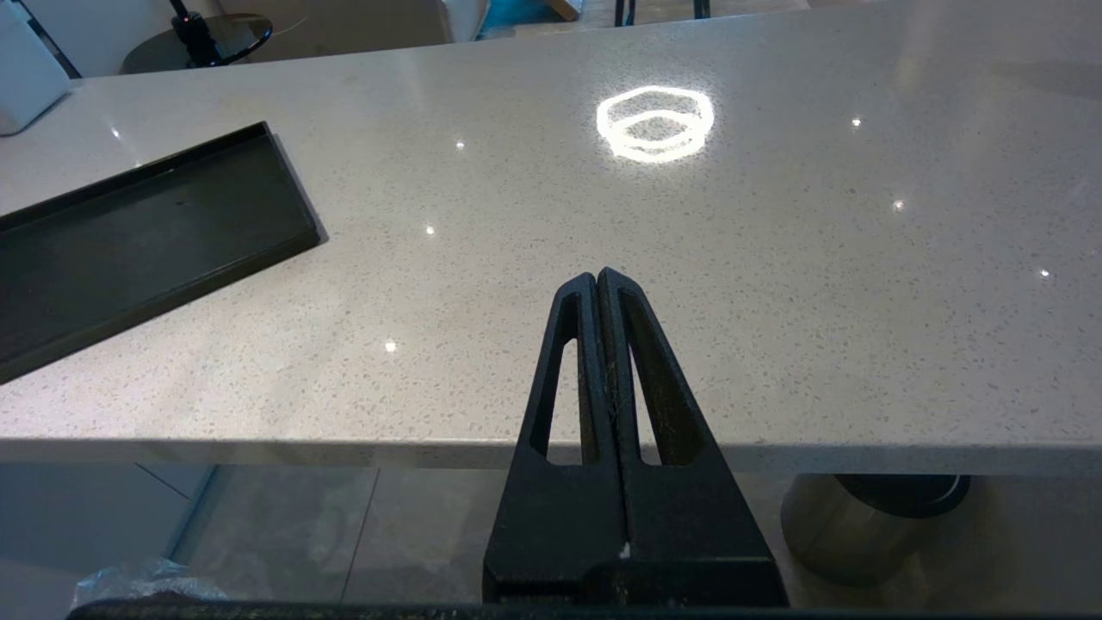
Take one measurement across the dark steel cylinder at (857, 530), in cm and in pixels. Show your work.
Real span ≈ 24.5 cm
Edge pixels: (782, 530), (936, 531)
Span in pixels = √((936 − 782)² + (531 − 530)²) = 154 px
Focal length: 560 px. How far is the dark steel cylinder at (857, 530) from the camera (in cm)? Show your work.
Depth = focal length × real span / span in pixels = 560 × 24.5 / 154 = 89.1 cm
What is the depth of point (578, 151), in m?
0.521
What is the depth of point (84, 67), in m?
1.398
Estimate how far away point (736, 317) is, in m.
0.375
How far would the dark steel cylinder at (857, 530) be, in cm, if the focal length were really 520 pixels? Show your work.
Depth = focal length × real span / span in pixels = 520 × 24.5 / 154 = 82.7 cm
